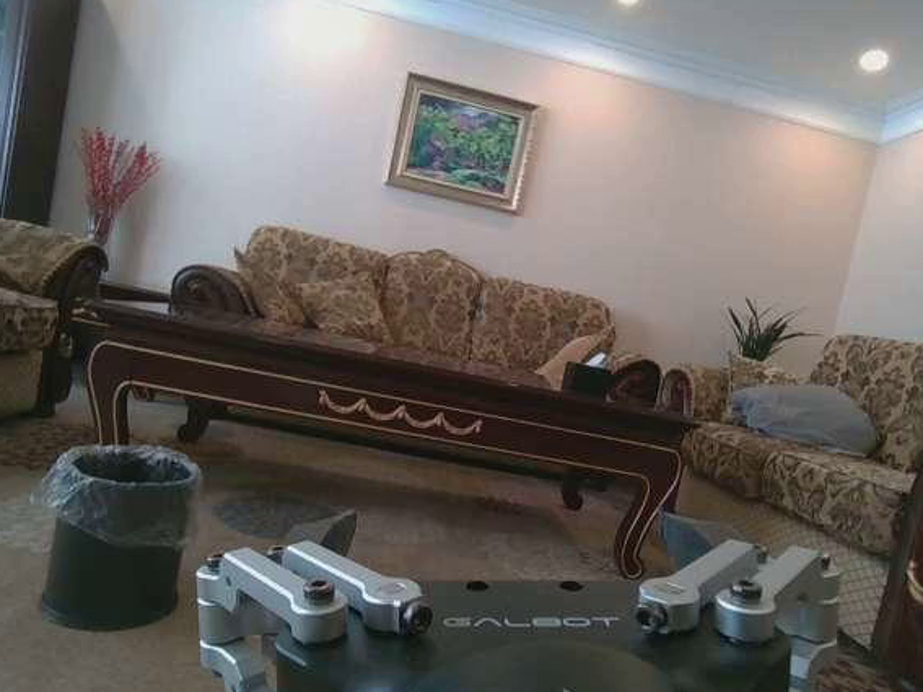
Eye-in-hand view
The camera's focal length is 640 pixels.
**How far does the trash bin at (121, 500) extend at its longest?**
It's about 338 mm long.

